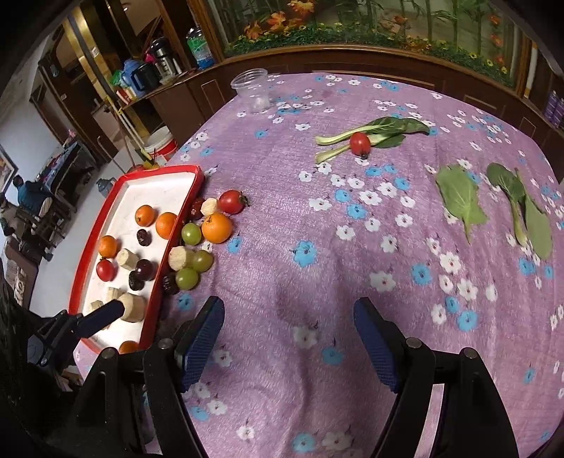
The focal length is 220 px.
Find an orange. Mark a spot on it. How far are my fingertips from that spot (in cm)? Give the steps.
Where the fingertips would meet: pixel (289, 302), depth: about 12.9 cm
Orange: pixel (216, 226), depth: about 23.5 cm
Ahead = object depth - fingertip depth = 23.5 - 12.9 = 10.6 cm
Right of the fingertips: about -8.2 cm
Down from the fingertips: about -5.4 cm
Distance = sqrt(ahead^2 + right^2 + down^2) = sqrt(10.6^2 + (-8.2)^2 + (-5.4)^2) = 14.4 cm
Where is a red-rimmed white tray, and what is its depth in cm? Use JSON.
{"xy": [169, 188], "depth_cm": 31.1}
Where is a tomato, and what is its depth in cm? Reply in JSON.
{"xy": [232, 201], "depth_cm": 24.9}
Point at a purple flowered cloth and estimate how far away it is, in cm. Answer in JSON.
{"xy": [339, 231], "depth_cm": 22.7}
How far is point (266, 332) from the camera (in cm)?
19.1
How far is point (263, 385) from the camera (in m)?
0.17
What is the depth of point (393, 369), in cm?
6.3
